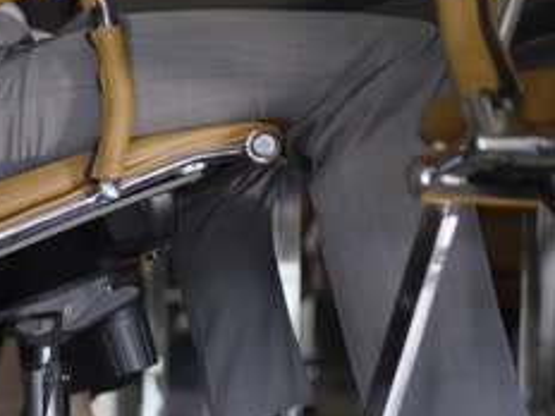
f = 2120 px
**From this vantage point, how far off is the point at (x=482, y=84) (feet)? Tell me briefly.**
The depth is 5.8 feet.

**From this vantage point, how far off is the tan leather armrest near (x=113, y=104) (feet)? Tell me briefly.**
The depth is 6.8 feet.

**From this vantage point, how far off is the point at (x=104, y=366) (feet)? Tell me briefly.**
The depth is 8.6 feet.

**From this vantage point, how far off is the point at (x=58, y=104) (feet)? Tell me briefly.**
The depth is 7.0 feet.

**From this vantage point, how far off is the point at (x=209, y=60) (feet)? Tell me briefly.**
The depth is 7.0 feet.

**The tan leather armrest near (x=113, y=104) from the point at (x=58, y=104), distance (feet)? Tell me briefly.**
Around 0.3 feet, point to point.

